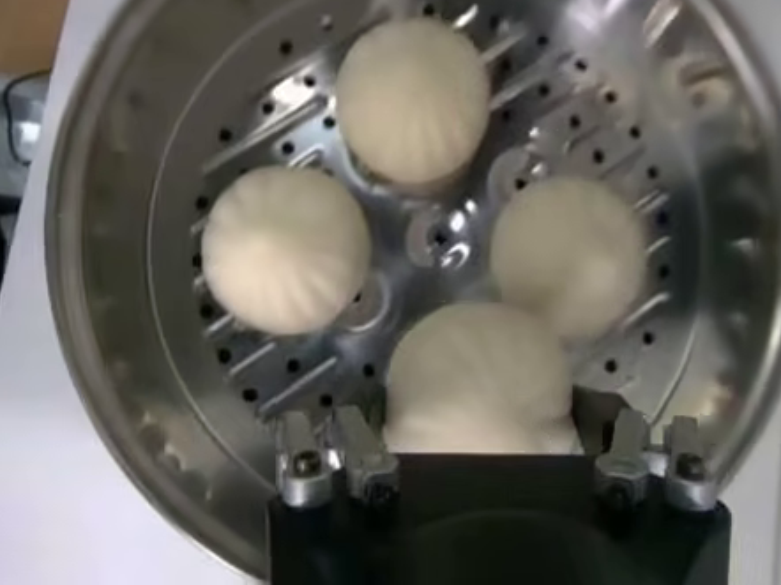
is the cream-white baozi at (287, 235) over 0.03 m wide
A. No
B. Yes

B

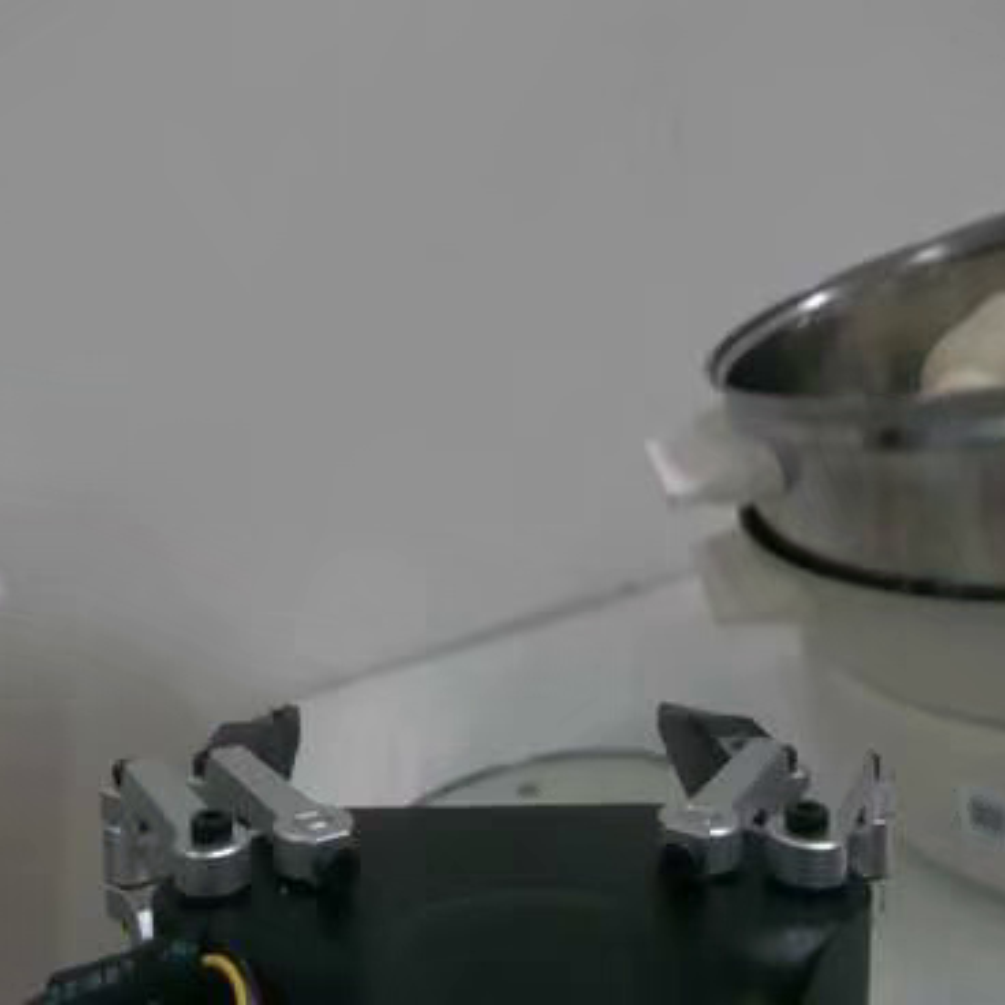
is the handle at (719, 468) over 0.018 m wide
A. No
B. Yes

B

